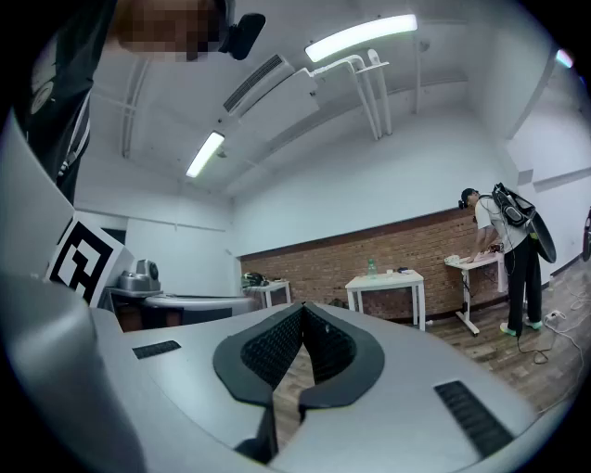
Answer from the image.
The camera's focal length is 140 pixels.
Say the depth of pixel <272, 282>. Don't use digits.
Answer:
two hundred fifty-five centimetres
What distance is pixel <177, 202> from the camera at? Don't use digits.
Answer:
two hundred sixty-seven centimetres
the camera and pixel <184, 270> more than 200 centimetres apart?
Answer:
yes
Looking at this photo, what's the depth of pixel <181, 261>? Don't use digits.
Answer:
two hundred fifty-six centimetres
